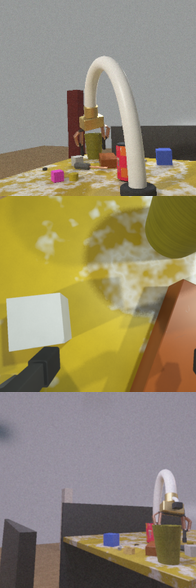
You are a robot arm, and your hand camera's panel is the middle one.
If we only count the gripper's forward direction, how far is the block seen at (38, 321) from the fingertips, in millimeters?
11 mm
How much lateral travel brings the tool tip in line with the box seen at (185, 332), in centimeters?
Right: 4.8 cm
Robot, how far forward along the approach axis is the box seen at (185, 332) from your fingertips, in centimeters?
3.0 cm
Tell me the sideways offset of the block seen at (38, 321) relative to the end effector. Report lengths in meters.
Left: 0.062 m
